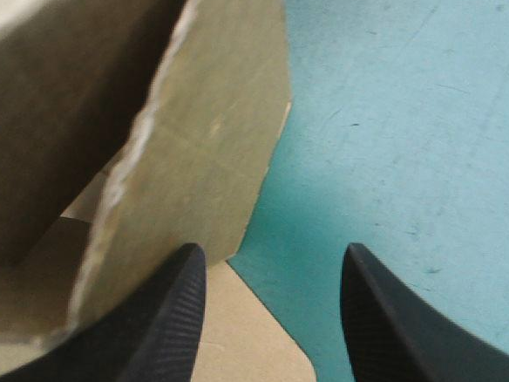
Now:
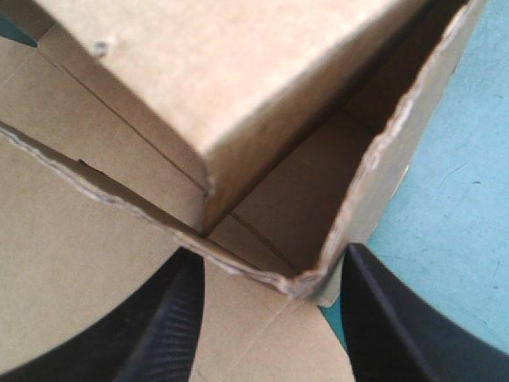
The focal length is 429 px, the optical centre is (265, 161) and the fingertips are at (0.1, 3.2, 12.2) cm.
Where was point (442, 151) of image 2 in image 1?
[321, 95]
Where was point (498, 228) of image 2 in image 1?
[377, 167]
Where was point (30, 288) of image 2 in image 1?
out of view
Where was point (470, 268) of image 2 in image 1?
[353, 209]
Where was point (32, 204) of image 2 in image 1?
out of view
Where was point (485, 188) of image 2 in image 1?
[363, 130]
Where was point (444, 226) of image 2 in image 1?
[327, 171]
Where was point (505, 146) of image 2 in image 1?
[380, 84]
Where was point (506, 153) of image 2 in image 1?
[381, 92]
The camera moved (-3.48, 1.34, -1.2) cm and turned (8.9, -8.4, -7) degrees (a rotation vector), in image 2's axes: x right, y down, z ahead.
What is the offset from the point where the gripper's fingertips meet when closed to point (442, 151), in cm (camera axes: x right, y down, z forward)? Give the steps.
In image 1: (321, 95)
Lens distortion: small
Without the rotation = (321, 95) rotated by (-8.9, 8.4, 7) degrees = (389, 172)
Shift in x = 389 - 442 = -53 px
Pixels from centre = 389 - 265 = 124 px
Depth = (focal length * move right - pixels from centre * move ahead) / shift = (429 * (-3.48) - 124 * (-1.2)) / (-53) = (-1492.92 - (-148.8)) / (-53) = -1344.12 / (-53) = 25.4 cm
Right of the camera = (x - centre x) * depth / focal length = (442 - 265) * 25.4 / 429 = 10.5 cm
Down from the camera = (y - centre y) * depth / focal length = (151 - 161) * 25.4 / 429 = -0.6 cm
From the fingertips = (right, down, depth) - fingertips = (10.5, -0.6, 25.4) - (0.1, 3.2, 12.2) = (10.4, -3.8, 13.2) cm
Is that point where the fingertips would close? no
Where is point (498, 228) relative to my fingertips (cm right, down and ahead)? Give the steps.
In image 1: (377, 167)
Lens distortion: small
Without the rotation = (377, 167) rotated by (-8.9, 8.4, 7) degrees = (444, 255)
Shift in x = 444 - 498 = -54 px
Pixels from centre = 444 - 265 = 179 px
Depth = (focal length * move right - pixels from centre * move ahead) / shift = (429 * (-3.48) - 179 * (-1.2)) / (-54) = (-1492.92 - (-214.8)) / (-54) = -1278.12 / (-54) = 23.7 cm
Right of the camera ~ 12.7 cm
Down from the camera ~ 3.6 cm
From the fingertips = (right, down, depth) - fingertips = (12.7, 3.6, 23.7) - (0.1, 3.2, 12.2) = (12.6, 0.4, 11.5) cm
Is that point where the fingertips would close? no
